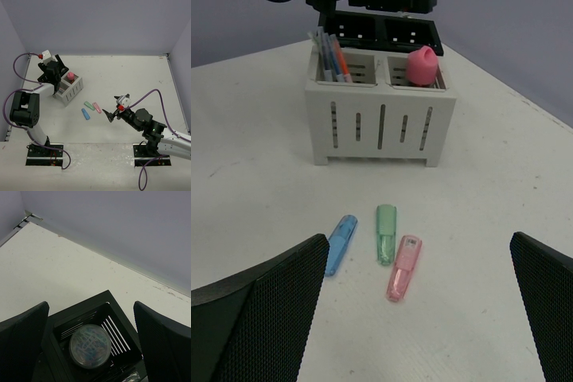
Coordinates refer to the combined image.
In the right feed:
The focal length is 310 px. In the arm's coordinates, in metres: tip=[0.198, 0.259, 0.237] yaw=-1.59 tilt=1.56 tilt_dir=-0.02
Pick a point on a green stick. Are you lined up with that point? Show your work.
Green stick: pixel (385, 232)
Spot straight below the gripper: (389, 349)
Gap right in the picture ≈ -0.016 m
Gap up in the picture ≈ 0.133 m
Picture right, in the arm's axes = (cos(yaw), sin(yaw)) = (cos(-1.59), sin(-1.59)) = (-0.019, -1.000)
Picture up, in the arm's axes = (-sin(yaw), cos(yaw)) = (1.000, -0.019)
Move = gap right × picture right + gap up × picture up = -0.016 × (-0.019, -1.000) + 0.133 × (1.000, -0.019) = (0.133, 0.013) m
Goal = tip + move = (0.198, 0.259) + (0.133, 0.013) = (0.331, 0.272) m
Length of the move = √(0.133² + 0.013²) = 0.134 m
Lined up (within 0.02 m)? 0.134 ≥ 0.02, so no
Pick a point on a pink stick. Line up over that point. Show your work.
Pink stick: pixel (403, 267)
Spot straight below the gripper: (389, 349)
Gap right in the picture ≈ 0.010 m
Gap up in the picture ≈ 0.088 m
Picture right, in the arm's axes = (cos(yaw), sin(yaw)) = (cos(-1.59), sin(-1.59)) = (-0.019, -1.000)
Picture up, in the arm's axes = (-sin(yaw), cos(yaw)) = (1.000, -0.019)
Move = gap right × picture right + gap up × picture up = 0.010 × (-0.019, -1.000) + 0.088 × (1.000, -0.019) = (0.088, -0.012) m
Goal = tip + move = (0.198, 0.259) + (0.088, -0.012) = (0.286, 0.247) m
Length of the move = √(0.088² + (-0.012)²) = 0.089 m
Lined up already (within 0.02 m)? 0.089 ≥ 0.02, so no
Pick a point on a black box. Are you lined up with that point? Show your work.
Black box: pixel (379, 27)
Spot straight below the gripper: (389, 349)
Gap right in the picture ≈ -0.054 m
Gap up in the picture ≈ 0.430 m
Picture right, in the arm's axes = (cos(yaw), sin(yaw)) = (cos(-1.59), sin(-1.59)) = (-0.019, -1.000)
Picture up, in the arm's axes = (-sin(yaw), cos(yaw)) = (1.000, -0.019)
Move = gap right × picture right + gap up × picture up = -0.054 × (-0.019, -1.000) + 0.430 × (1.000, -0.019) = (0.431, 0.046) m
Goal = tip + move = (0.198, 0.259) + (0.431, 0.046) = (0.629, 0.305) m
Length of the move = √(0.431² + 0.046²) = 0.433 m
Lined up (within 0.02 m)? 0.433 ≥ 0.02, so no
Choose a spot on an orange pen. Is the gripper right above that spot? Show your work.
Orange pen: pixel (342, 61)
Spot straight below the gripper: (389, 349)
Gap right in the picture ≈ -0.094 m
Gap up in the picture ≈ 0.324 m
Picture right, in the arm's axes = (cos(yaw), sin(yaw)) = (cos(-1.59), sin(-1.59)) = (-0.019, -1.000)
Picture up, in the arm's axes = (-sin(yaw), cos(yaw)) = (1.000, -0.019)
Move = gap right × picture right + gap up × picture up = -0.094 × (-0.019, -1.000) + 0.324 × (1.000, -0.019) = (0.326, 0.088) m
Goal = tip + move = (0.198, 0.259) + (0.326, 0.088) = (0.524, 0.347) m
Length of the move = √(0.326² + 0.088²) = 0.338 m
Lined up (within 0.02 m)? 0.338 ≥ 0.02, so no
